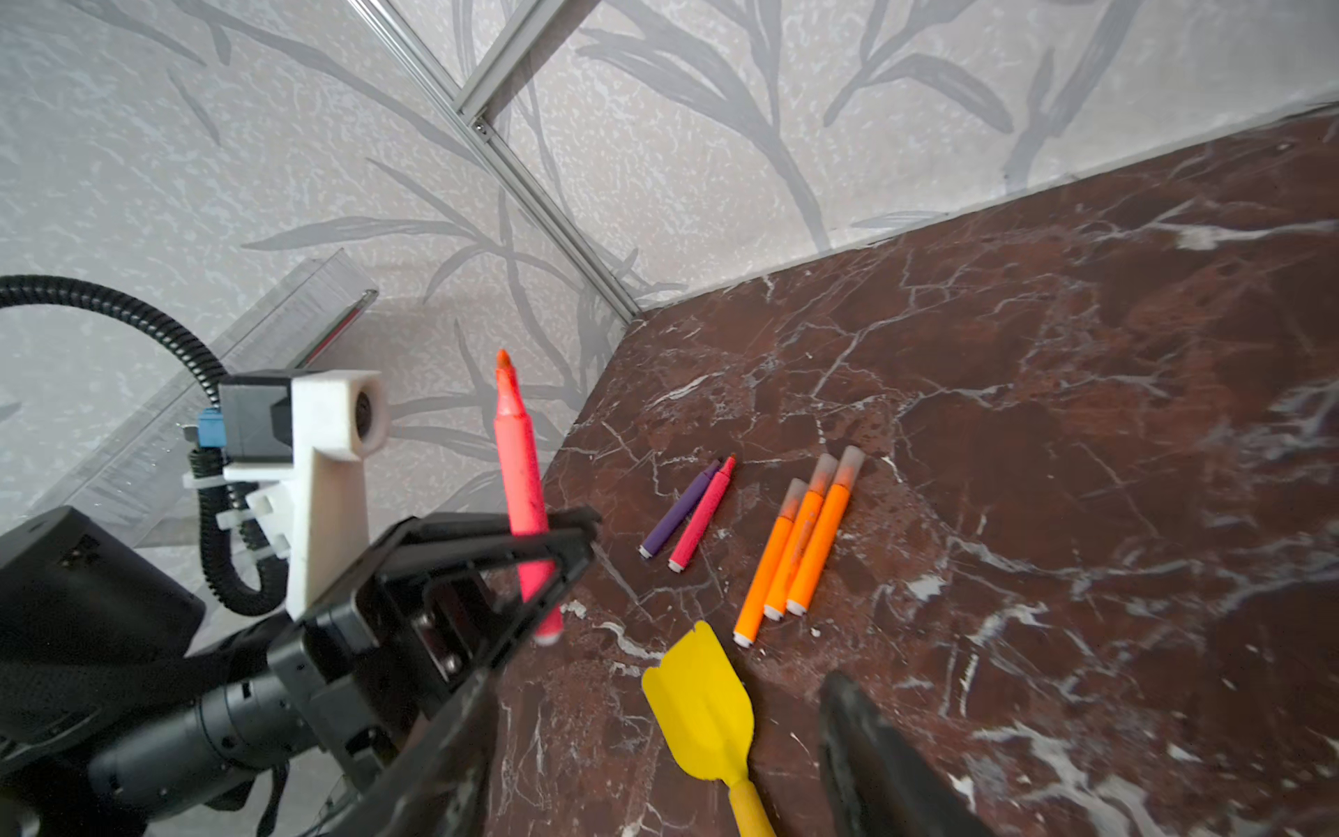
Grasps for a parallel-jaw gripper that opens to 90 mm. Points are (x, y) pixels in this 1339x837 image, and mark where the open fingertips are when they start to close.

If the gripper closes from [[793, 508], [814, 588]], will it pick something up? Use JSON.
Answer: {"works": false, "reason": "too_narrow"}

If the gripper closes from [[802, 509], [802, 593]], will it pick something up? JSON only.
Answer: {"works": false, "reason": "too_narrow"}

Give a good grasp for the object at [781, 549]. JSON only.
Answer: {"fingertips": [[769, 526], [846, 559]]}

